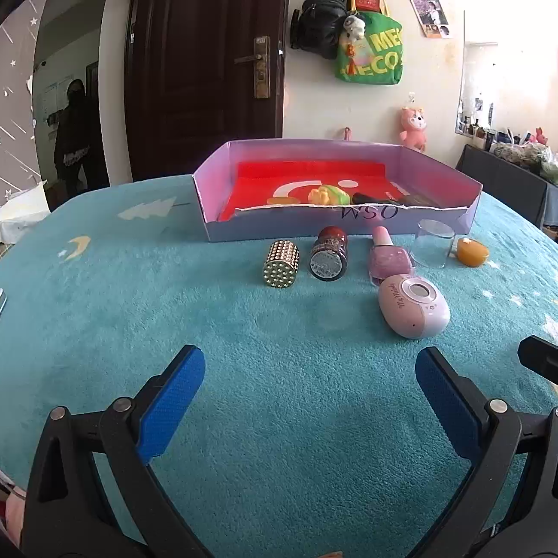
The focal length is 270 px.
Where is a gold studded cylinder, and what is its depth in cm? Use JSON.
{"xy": [281, 269], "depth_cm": 18.8}
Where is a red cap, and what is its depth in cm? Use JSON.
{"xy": [334, 232], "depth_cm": 22.3}
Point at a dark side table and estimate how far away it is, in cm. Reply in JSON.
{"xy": [526, 193], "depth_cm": 88.7}
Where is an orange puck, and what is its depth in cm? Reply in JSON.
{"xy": [473, 252], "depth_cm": 22.6}
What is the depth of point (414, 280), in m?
0.17
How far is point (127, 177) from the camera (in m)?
1.14
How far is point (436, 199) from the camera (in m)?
0.35
